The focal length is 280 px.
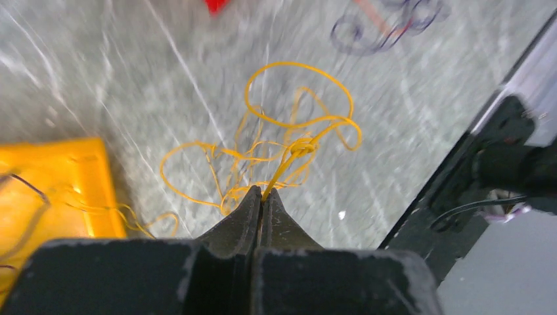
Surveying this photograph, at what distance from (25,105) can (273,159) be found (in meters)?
0.223

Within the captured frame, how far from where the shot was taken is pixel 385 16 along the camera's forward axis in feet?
1.050

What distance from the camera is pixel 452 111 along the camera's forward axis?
366 millimetres

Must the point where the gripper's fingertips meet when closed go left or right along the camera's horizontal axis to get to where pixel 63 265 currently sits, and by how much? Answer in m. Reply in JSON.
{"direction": "left", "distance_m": 0.019}

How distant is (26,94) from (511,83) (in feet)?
1.833

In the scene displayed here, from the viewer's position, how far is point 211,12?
26.7 centimetres

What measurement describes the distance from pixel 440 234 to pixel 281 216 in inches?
14.56

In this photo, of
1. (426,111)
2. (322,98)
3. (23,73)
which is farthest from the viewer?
(426,111)

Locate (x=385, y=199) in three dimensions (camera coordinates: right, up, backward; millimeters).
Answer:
(135, -50, -355)

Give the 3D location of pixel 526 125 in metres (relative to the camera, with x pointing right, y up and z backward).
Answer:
(0.351, 0.048, -0.396)

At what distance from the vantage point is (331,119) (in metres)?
0.318

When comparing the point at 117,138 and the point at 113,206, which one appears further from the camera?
the point at 117,138

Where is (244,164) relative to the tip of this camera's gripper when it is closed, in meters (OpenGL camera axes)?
(-0.029, 0.012, -0.148)

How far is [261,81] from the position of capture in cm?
29.0

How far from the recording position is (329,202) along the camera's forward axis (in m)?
0.332

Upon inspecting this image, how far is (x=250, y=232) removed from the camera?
87 millimetres

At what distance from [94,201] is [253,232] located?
0.639ft

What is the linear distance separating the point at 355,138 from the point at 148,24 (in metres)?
0.242

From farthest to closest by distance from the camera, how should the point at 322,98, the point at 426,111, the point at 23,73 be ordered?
the point at 426,111, the point at 322,98, the point at 23,73

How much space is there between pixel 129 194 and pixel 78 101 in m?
0.094

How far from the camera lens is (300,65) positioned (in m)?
0.299

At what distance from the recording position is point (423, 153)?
36.2 centimetres

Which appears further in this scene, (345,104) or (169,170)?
(345,104)

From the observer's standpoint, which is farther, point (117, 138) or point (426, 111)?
point (426, 111)

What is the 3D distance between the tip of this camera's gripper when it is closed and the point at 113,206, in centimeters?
16.1

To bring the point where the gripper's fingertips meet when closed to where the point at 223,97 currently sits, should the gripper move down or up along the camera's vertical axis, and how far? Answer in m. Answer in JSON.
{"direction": "up", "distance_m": 0.079}

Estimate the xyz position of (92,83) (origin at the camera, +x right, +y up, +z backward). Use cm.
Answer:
(-16.3, 6.7, -24.8)
